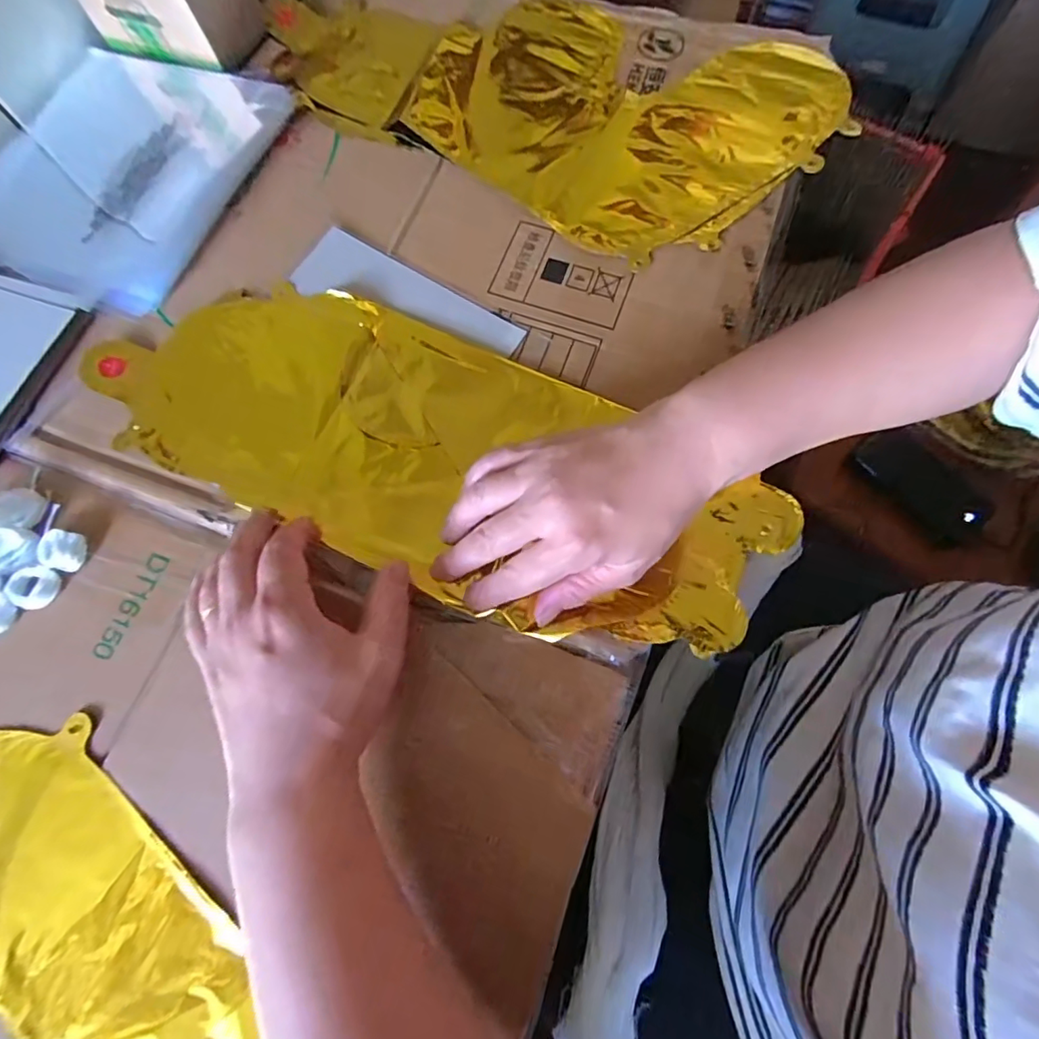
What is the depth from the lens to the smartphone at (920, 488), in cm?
65.2
